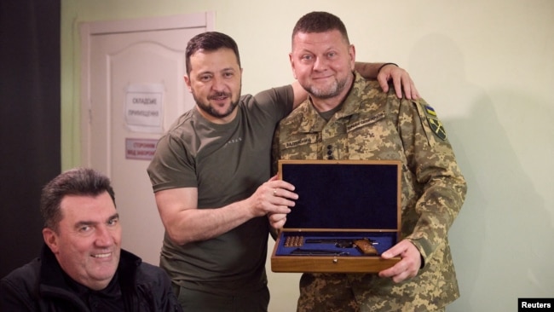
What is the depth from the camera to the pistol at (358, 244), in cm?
213.7
